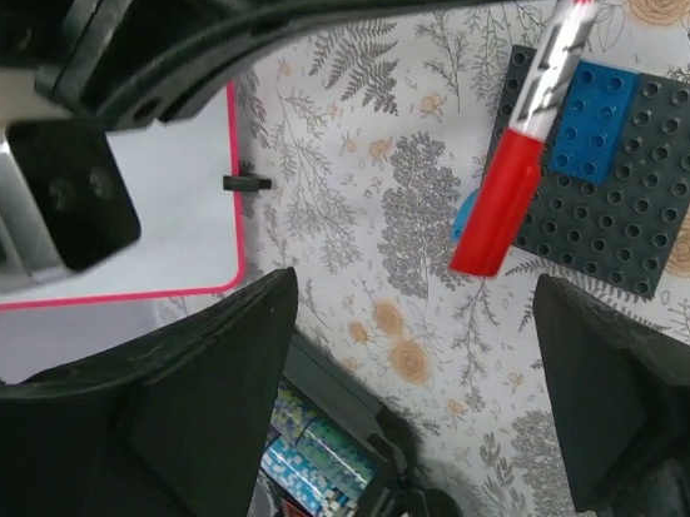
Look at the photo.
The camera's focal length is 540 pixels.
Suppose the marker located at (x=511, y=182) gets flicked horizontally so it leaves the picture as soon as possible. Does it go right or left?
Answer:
right
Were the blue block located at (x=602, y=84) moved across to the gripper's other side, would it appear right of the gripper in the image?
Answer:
no
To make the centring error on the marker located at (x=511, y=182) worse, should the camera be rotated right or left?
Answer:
left
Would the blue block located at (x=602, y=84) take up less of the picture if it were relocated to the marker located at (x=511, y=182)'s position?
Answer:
no
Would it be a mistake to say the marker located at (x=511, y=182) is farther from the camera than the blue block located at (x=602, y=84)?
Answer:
yes
